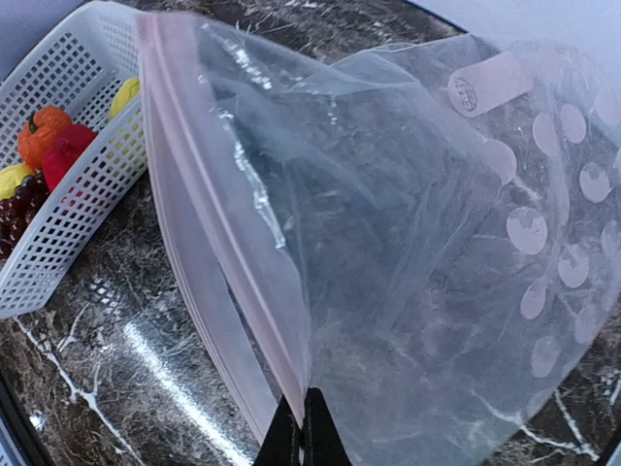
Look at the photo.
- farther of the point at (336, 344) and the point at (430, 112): the point at (430, 112)
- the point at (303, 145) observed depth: 0.299 m
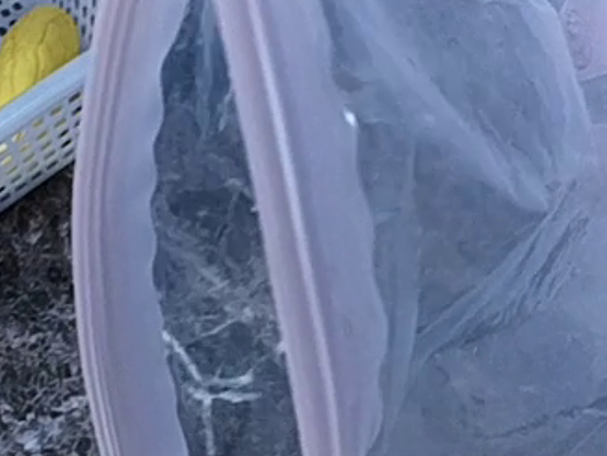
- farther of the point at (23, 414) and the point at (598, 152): the point at (598, 152)
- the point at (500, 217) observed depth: 0.320 m
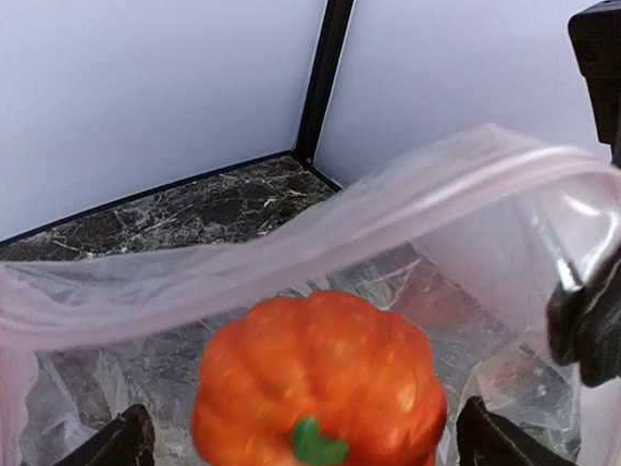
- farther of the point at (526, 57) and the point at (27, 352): the point at (526, 57)
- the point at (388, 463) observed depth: 0.083 m
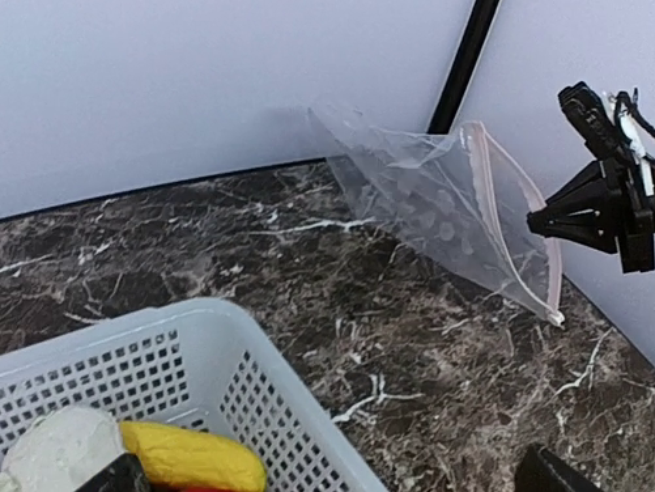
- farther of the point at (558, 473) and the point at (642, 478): the point at (642, 478)
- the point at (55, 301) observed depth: 0.398 m
